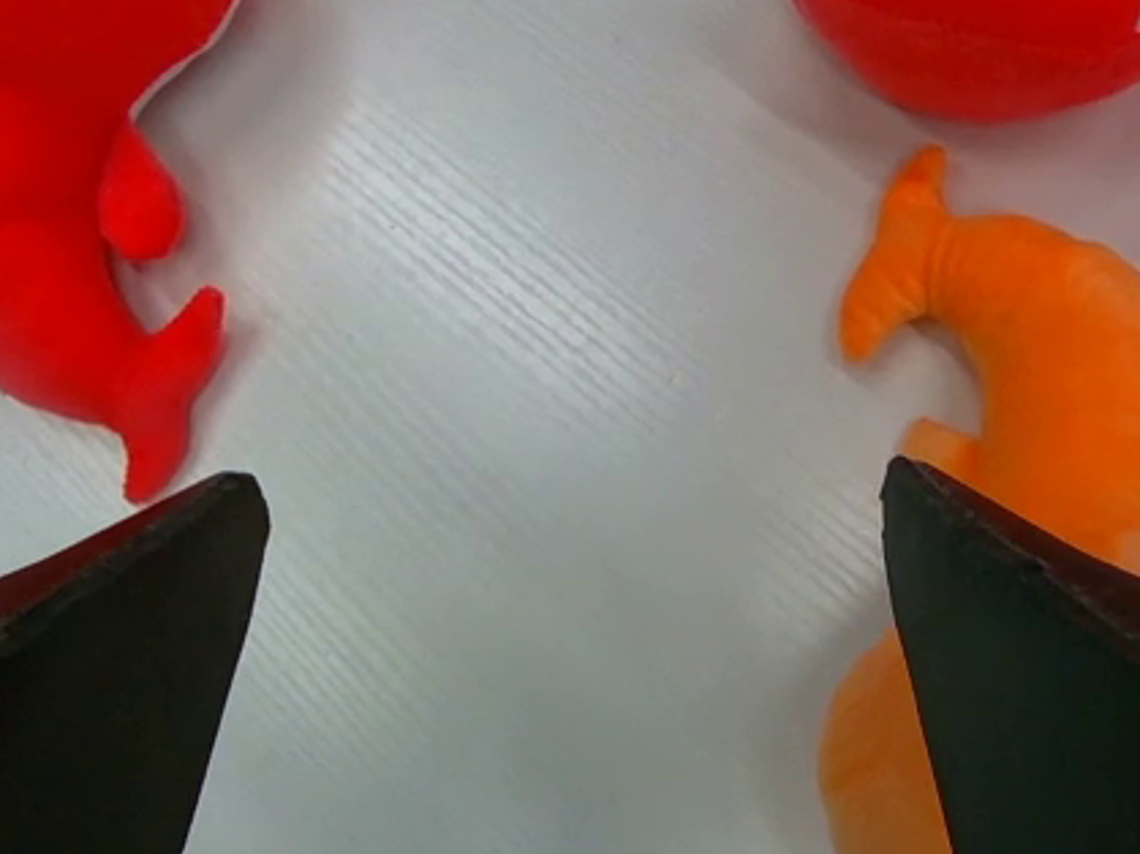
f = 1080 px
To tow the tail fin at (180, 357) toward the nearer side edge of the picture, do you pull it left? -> Yes
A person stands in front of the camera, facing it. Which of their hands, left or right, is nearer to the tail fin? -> Right
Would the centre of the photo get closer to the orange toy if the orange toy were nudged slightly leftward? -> Yes
